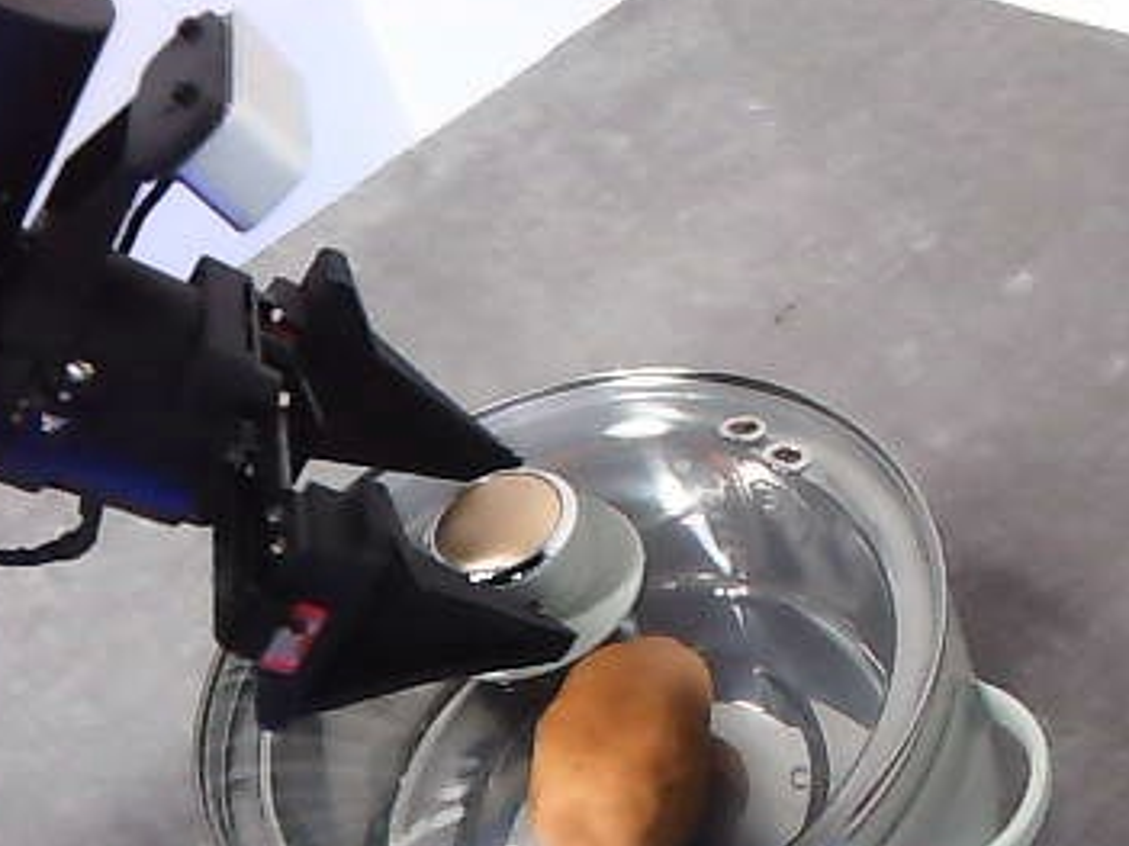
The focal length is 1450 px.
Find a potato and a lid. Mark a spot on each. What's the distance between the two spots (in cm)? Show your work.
Potato: pixel (619, 760), depth ≈ 45.7 cm
Lid: pixel (371, 825), depth ≈ 50.9 cm
Offset across the image ≈ 9.6 cm
Depth offset = 50.9 - 45.7 = 5.2 cm
Straight-line distance = √(offset across the image² + depth offset²) = √(9.6² + 5.2²) = 10.9 cm
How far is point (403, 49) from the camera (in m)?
1.521
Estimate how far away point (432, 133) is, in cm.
93.3
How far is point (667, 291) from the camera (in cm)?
77.5
